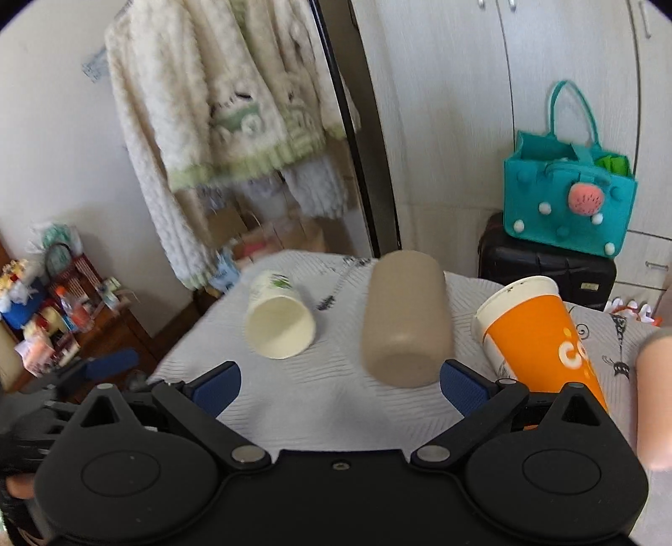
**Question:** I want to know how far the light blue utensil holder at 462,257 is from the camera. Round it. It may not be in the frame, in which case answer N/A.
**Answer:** N/A

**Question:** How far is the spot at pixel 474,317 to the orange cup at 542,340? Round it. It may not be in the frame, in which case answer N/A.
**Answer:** The 3D distance between the spot at pixel 474,317 and the orange cup at 542,340 comes to 6 cm.

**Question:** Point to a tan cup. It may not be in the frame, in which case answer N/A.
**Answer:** 405,319

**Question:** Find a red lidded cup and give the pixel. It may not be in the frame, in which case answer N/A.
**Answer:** N/A

